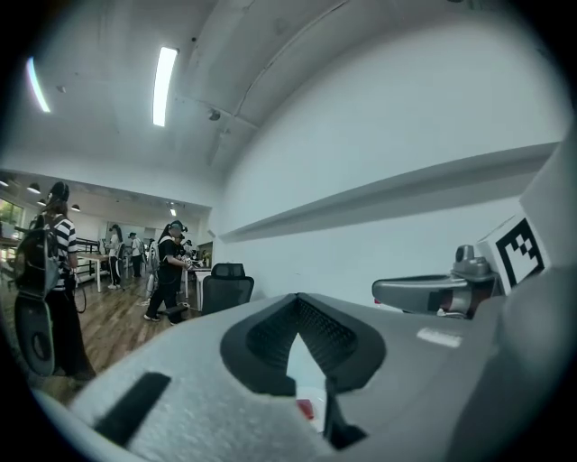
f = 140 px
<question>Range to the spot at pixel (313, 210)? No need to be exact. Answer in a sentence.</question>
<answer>As far as I can tell, the spot at pixel (313, 210) is 101 centimetres from the camera.</answer>
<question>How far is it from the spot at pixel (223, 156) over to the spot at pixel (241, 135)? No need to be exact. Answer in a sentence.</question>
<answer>The distance from the spot at pixel (223, 156) to the spot at pixel (241, 135) is 72 centimetres.</answer>
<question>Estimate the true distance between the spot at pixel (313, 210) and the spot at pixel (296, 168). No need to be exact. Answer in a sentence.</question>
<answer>The vector from the spot at pixel (313, 210) to the spot at pixel (296, 168) has a length of 36 centimetres.</answer>
